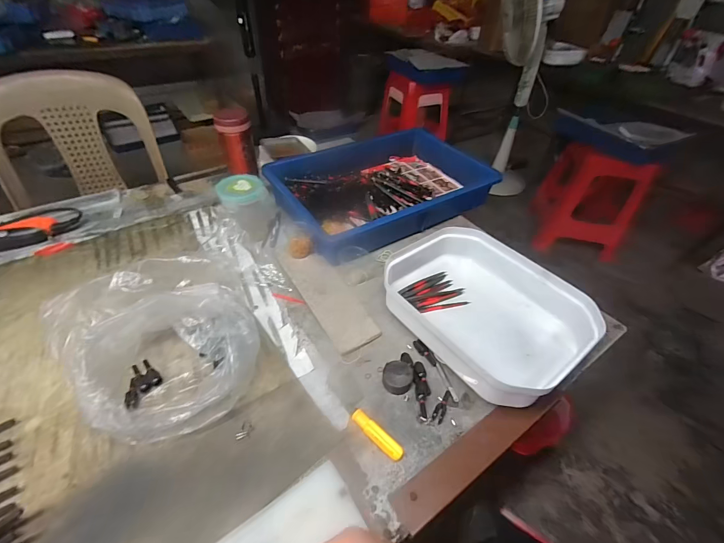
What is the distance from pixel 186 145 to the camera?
6.584ft

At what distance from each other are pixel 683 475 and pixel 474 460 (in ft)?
3.916

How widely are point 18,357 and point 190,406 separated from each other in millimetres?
272

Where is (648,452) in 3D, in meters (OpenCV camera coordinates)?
(0.919, 0.584, 1.070)

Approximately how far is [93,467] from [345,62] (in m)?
2.731

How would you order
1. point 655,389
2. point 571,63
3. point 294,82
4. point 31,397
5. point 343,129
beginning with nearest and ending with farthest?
point 31,397
point 655,389
point 571,63
point 294,82
point 343,129

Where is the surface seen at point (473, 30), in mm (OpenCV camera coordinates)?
(699, -1512, 2093)

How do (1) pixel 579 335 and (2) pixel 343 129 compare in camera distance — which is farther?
(2) pixel 343 129

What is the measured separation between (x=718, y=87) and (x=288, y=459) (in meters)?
2.544

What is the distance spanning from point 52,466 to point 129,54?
2.178 meters

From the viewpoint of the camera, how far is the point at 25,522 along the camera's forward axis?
0.315 meters

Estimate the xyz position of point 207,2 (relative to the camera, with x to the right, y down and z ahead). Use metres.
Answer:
(-0.853, -1.478, 1.831)

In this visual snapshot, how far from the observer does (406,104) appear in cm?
196.9

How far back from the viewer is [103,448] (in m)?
0.366

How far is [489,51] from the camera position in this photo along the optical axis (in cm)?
208.6

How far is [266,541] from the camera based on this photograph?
312mm

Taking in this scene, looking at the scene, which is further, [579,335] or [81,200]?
[81,200]

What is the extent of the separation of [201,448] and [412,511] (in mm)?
237

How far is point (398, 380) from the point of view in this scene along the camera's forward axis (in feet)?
1.420

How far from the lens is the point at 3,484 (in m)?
0.336

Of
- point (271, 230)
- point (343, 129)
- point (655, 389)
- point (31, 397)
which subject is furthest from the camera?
point (343, 129)

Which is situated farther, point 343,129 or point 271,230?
point 343,129

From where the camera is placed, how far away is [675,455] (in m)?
1.089
